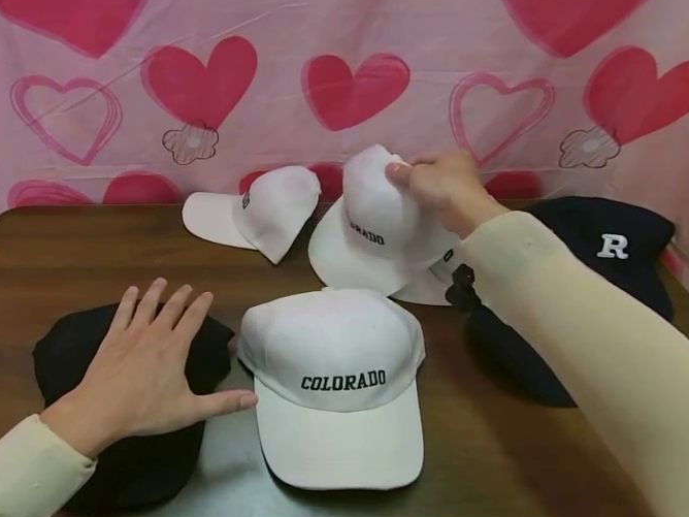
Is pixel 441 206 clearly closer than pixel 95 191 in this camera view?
Yes

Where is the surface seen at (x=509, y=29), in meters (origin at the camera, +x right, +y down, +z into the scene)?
(0.207, -0.326, 0.649)

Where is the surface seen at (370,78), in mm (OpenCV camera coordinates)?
(36, -290, 701)

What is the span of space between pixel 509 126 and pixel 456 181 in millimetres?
349

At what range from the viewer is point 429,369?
586 millimetres

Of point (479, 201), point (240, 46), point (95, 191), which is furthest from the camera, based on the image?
point (95, 191)

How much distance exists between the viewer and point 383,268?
62.9cm

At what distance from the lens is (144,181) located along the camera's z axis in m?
0.75

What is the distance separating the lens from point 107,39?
55.0 centimetres

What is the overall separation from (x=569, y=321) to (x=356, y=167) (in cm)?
31.5

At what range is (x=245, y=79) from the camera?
654mm

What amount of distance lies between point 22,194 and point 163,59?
0.34m

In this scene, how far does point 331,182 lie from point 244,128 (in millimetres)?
165

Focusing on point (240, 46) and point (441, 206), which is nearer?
point (441, 206)

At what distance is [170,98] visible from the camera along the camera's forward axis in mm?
638

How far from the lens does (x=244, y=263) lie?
67.5 cm

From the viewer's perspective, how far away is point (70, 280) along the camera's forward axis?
605 millimetres

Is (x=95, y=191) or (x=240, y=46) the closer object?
(x=240, y=46)

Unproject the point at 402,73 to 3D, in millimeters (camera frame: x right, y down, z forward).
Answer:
(80, -293, 698)

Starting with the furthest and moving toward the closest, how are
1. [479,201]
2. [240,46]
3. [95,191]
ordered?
[95,191] > [240,46] > [479,201]

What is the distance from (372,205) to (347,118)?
24.5 cm

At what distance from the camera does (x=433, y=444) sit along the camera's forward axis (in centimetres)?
51.7

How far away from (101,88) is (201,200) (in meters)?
0.23
